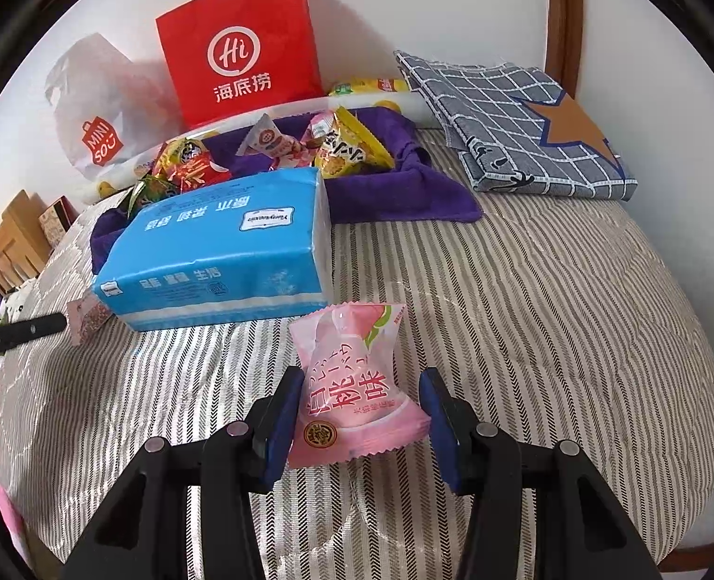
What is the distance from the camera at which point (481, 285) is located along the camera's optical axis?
0.174 metres

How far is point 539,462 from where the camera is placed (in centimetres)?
5.9

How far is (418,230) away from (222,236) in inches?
5.46

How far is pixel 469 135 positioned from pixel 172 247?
25.7 centimetres

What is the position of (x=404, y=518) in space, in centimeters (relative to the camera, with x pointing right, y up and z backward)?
(2.1, -10.0, -9.6)

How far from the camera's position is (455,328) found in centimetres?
15.6

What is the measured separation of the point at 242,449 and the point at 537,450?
0.087m

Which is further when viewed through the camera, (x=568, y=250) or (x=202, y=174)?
(x=202, y=174)

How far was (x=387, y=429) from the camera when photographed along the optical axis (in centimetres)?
9.2

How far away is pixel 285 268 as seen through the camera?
0.132 meters

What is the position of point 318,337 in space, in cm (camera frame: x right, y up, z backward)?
(-1.6, -1.9, -11.6)

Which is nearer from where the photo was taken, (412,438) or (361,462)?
(412,438)

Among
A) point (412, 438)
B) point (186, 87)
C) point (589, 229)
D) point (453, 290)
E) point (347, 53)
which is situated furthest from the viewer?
point (347, 53)

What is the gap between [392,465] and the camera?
4.44 inches

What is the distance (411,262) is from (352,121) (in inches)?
5.09

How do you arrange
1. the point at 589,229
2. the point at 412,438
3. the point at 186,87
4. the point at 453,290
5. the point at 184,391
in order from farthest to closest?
the point at 186,87, the point at 589,229, the point at 453,290, the point at 184,391, the point at 412,438

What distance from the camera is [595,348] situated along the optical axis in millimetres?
135

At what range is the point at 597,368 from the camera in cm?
12.7

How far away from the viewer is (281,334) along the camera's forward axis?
0.163 m

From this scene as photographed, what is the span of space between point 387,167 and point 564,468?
0.244m

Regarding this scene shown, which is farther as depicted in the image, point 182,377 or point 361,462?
point 182,377

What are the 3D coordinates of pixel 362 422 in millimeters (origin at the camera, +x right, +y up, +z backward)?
(2, -46, -93)

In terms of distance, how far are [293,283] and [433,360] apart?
0.269 ft
